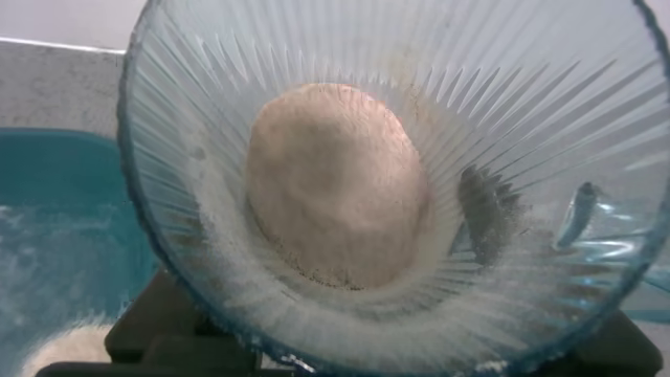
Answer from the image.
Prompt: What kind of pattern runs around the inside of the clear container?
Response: Ridges fanning outward

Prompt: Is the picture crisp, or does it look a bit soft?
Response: It looks a bit soft and grainy, without much fine detail.

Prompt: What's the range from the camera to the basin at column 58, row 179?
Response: 23.8 cm

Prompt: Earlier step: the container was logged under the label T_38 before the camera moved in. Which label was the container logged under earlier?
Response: It was logged under the label T_38.

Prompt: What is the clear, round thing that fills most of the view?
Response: It is a clear bowl-like container that looks like ribbed glass.

